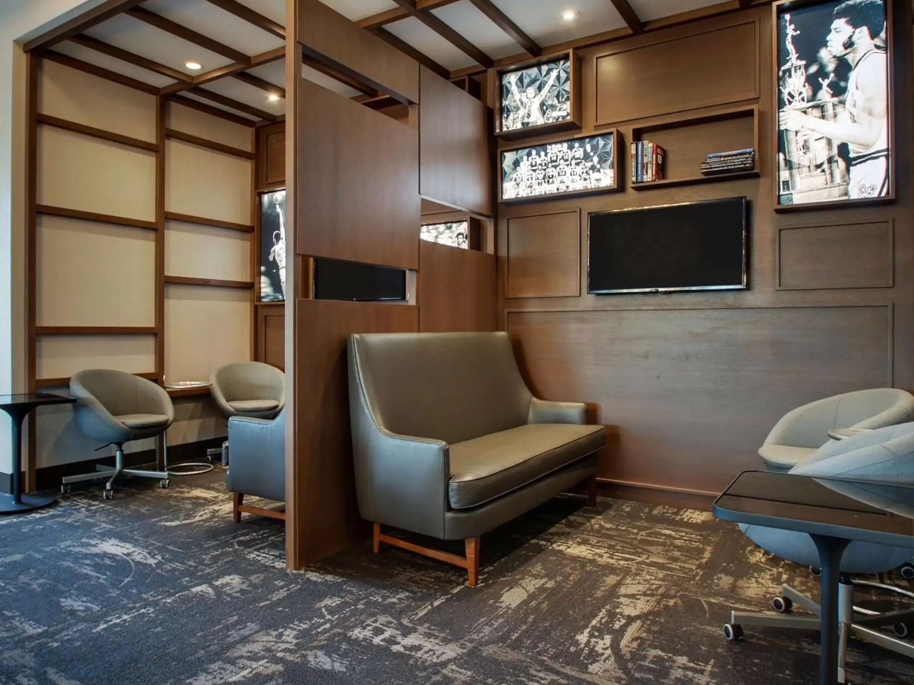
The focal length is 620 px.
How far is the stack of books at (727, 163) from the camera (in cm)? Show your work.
Opposite edges: (700, 165), (755, 158)
Actual size ≈ 34.8 cm
Size in the image = √((755 − 700)² + (165 − 158)²) = 55 px
Distance from the camera = focal length × actual size ÷ size in the image = 620 × 34.8 ÷ 55 = 392.3 cm
